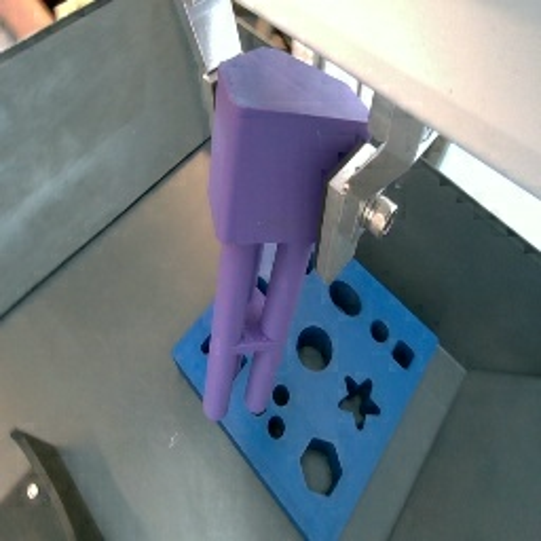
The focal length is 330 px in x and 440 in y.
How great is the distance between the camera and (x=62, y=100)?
0.473 meters

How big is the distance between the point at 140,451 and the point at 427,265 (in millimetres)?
395

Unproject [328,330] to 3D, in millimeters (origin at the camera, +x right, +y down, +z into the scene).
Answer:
(78, 55, 400)

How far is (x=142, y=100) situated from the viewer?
20.86 inches

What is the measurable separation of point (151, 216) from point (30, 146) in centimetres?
17.4

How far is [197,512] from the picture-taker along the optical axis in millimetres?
365

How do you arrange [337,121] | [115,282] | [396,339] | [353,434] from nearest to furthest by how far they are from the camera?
[337,121]
[353,434]
[396,339]
[115,282]

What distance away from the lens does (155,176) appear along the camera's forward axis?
54.6 centimetres

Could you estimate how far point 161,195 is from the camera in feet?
1.778

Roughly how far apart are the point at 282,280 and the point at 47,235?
445 millimetres

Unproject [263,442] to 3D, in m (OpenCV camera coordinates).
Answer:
(-0.001, 0.137, 0.348)

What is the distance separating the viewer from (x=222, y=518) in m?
0.363

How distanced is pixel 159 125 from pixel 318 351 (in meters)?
0.375

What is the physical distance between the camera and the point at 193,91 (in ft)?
1.883

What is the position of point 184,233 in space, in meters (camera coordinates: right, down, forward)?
(-0.123, -0.043, 0.513)

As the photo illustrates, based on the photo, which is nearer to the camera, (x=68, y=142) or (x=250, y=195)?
(x=250, y=195)

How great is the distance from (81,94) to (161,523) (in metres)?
0.453

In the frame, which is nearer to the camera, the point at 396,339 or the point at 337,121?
the point at 337,121

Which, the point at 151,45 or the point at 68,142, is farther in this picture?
the point at 151,45

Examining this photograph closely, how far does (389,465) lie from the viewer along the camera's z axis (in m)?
0.387

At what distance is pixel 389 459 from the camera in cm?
39.0

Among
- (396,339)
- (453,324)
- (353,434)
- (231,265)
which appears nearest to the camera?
(231,265)

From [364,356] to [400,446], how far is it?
0.096 meters
